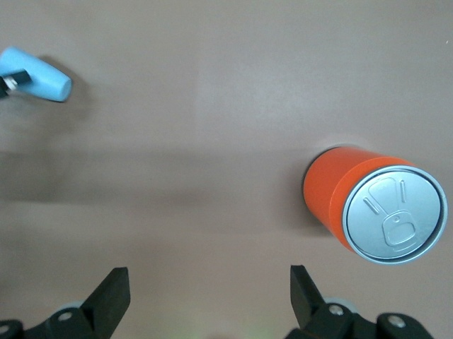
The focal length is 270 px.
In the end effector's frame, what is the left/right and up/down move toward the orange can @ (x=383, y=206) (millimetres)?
right 256 mm, down 27 mm
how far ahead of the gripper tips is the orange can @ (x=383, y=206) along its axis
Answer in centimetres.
26 cm
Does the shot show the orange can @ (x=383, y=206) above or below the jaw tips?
above
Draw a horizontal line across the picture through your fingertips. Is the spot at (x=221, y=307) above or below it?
below
